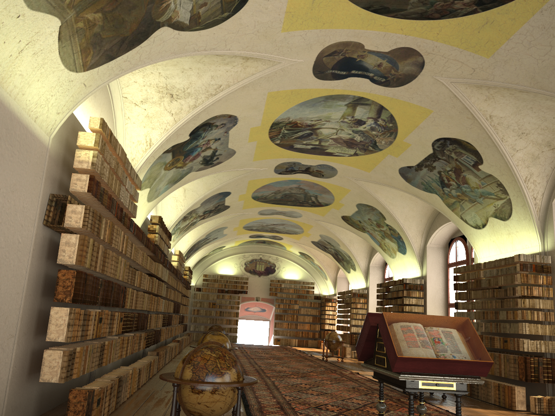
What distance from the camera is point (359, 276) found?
28966 millimetres

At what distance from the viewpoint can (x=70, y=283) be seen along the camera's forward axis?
7.16 meters

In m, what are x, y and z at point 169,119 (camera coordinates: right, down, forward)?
(-2.53, -2.31, 11.31)

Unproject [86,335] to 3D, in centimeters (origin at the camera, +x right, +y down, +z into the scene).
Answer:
(-311, 192, 783)

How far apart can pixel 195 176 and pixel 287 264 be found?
2238 centimetres

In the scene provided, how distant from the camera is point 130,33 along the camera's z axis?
7214 mm

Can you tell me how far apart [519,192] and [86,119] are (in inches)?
424

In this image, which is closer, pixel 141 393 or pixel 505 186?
pixel 141 393

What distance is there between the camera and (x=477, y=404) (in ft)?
40.0

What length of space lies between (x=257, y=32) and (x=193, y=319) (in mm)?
28741

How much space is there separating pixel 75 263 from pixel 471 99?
30.2 ft

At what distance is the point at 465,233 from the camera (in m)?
16.2

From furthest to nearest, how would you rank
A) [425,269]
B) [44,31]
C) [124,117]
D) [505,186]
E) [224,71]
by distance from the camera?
[425,269] → [505,186] → [124,117] → [224,71] → [44,31]

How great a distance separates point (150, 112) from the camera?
11.2 metres

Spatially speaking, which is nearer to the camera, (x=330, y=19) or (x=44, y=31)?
(x=44, y=31)

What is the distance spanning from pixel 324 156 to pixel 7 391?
41.0 ft

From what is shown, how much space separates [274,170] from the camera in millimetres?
18506

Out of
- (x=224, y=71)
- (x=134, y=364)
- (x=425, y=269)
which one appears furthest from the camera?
(x=425, y=269)

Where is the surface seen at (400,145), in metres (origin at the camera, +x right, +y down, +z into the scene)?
(3.72, -2.17, 14.56)

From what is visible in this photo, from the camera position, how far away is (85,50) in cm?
669

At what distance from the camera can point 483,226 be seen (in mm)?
15080

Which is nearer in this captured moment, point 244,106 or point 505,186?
point 244,106

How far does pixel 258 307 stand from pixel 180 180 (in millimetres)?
23897
